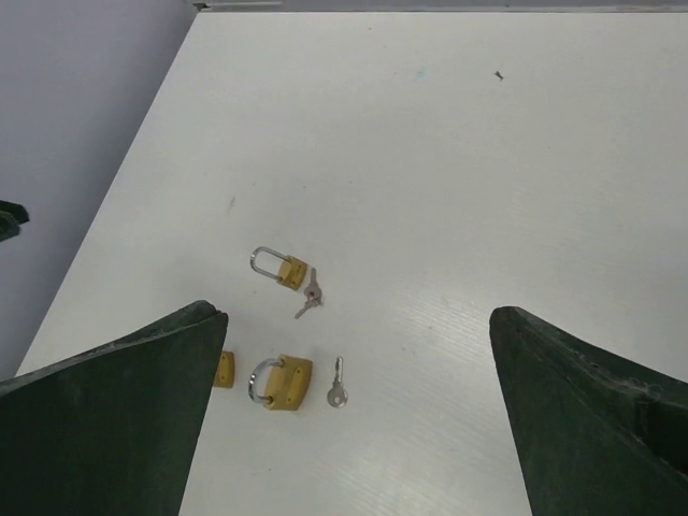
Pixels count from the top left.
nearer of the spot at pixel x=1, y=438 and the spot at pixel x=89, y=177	the spot at pixel x=1, y=438
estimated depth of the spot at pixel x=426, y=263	41.0 centimeters
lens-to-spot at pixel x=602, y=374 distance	8.5 centimeters
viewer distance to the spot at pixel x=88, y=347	61.7 centimeters
